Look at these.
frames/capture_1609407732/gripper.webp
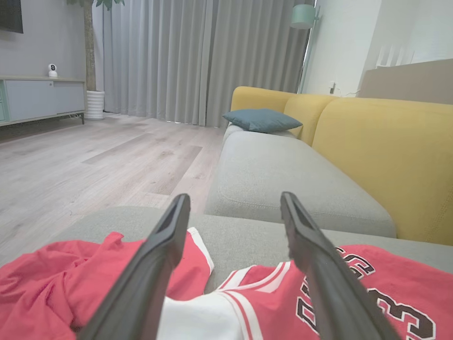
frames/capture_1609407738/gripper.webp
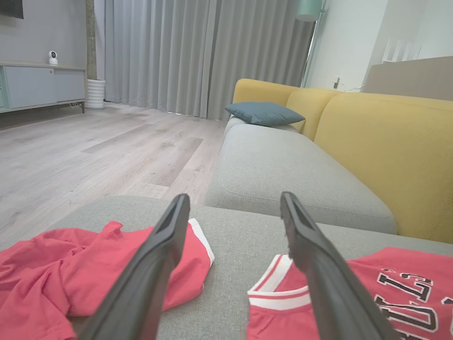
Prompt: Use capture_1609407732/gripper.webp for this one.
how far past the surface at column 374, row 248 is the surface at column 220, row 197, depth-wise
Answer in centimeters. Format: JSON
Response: {"estimate_cm": 32.4}

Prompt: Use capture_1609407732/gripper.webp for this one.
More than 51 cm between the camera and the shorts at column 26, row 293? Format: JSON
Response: {"estimate": false}

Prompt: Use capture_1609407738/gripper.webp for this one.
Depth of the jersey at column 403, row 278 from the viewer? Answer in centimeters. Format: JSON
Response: {"estimate_cm": 27.5}

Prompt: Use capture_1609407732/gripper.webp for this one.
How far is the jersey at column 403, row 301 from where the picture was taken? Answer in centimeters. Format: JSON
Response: {"estimate_cm": 27.2}

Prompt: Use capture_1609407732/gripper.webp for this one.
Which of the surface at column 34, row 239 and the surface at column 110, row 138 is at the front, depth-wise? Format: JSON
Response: {"estimate": "surface at column 34, row 239"}

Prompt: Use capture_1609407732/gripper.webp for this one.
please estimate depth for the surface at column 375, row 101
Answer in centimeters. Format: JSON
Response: {"estimate_cm": 104.1}

